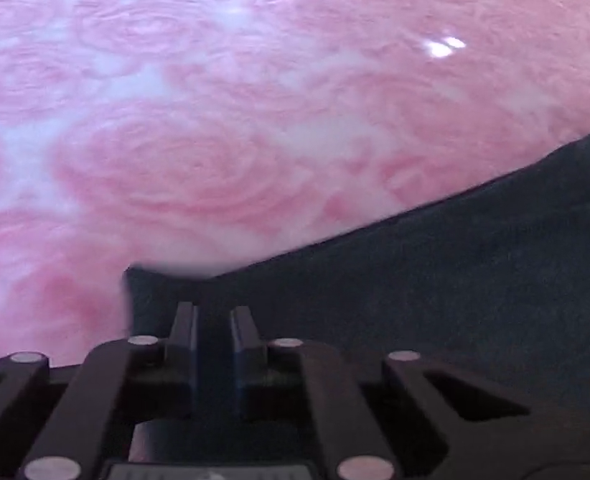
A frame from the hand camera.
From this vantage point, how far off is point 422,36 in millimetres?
Approximately 426 millimetres
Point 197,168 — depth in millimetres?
Approximately 254 millimetres
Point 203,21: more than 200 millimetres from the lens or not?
Yep
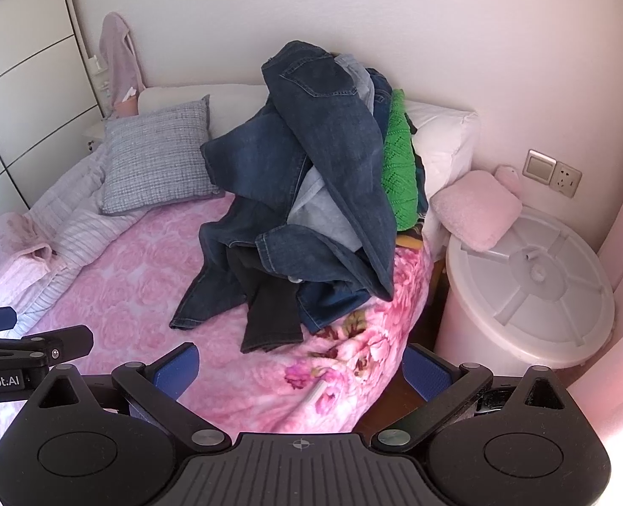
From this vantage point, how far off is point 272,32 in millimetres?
Approximately 795 millimetres
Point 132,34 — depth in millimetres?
Approximately 1062 millimetres
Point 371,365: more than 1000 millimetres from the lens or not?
Nope
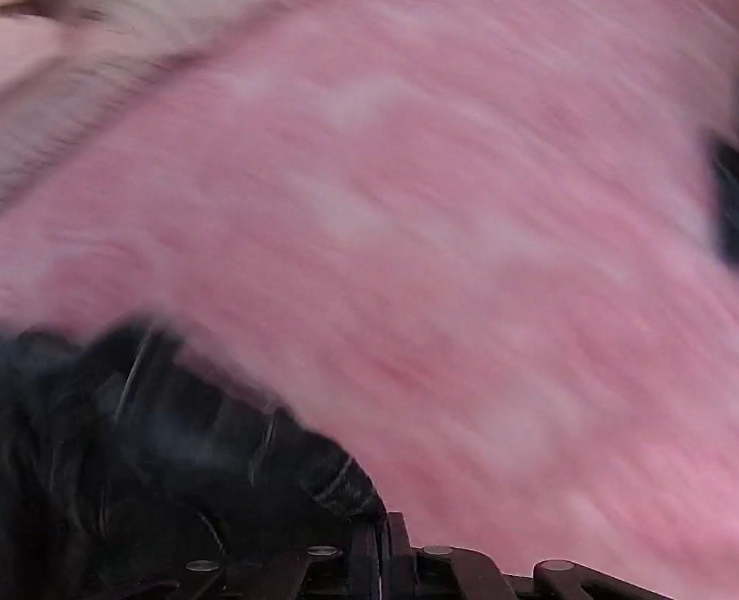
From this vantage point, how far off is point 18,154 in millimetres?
Approximately 437 millimetres
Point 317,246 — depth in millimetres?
Approximately 374 millimetres
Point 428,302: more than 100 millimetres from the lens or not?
Yep
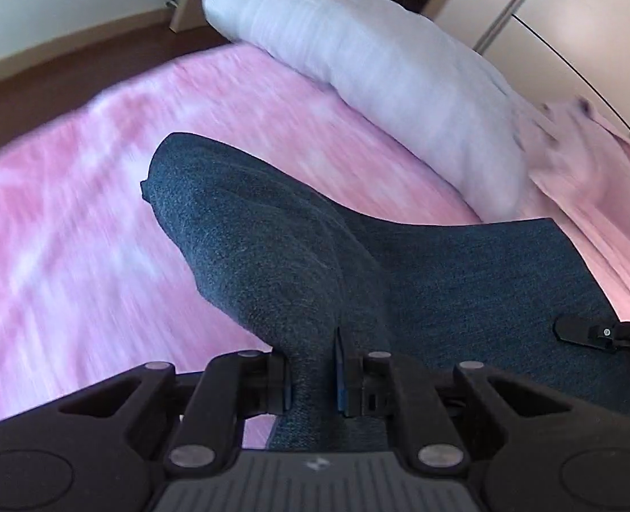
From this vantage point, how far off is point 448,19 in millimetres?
Approximately 1792 millimetres
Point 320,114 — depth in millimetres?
Approximately 636 millimetres
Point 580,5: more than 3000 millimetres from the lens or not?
Nope
